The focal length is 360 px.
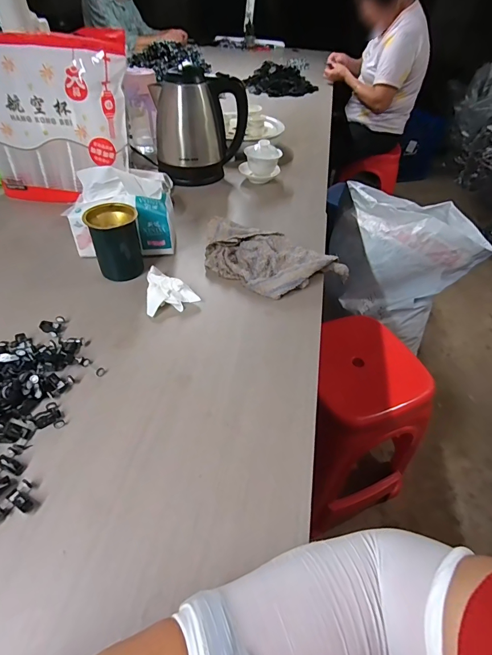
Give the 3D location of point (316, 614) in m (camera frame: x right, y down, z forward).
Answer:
(0.047, 0.192, 0.239)

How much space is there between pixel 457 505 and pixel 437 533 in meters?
0.11

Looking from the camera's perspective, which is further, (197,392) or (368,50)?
(368,50)

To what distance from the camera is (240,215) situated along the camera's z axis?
77.4 cm

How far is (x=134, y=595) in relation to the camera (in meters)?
0.30

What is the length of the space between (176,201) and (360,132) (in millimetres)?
1350

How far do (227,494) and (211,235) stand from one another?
16.62 inches

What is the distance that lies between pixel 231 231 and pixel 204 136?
33.9 centimetres

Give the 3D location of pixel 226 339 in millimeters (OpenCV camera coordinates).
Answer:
(-27, 17, 501)

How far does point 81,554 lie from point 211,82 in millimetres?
846

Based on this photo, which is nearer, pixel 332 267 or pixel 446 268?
pixel 332 267

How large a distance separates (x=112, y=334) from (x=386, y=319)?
860 millimetres

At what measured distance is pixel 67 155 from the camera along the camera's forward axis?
71.4 centimetres

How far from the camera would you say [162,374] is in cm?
45.3

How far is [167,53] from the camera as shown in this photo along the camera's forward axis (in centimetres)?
170.0

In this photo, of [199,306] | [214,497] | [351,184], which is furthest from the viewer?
[351,184]

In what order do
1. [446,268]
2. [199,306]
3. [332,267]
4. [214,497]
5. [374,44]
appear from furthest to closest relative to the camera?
[374,44]
[446,268]
[332,267]
[199,306]
[214,497]

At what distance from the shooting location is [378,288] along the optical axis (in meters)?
1.10

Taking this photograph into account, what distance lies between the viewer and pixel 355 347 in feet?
2.78

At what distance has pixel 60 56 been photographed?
0.60m

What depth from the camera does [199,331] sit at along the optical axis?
512 millimetres

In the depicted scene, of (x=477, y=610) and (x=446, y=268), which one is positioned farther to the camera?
(x=446, y=268)

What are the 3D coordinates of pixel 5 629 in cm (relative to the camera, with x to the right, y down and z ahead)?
(-18.5, 23.3, 27.6)
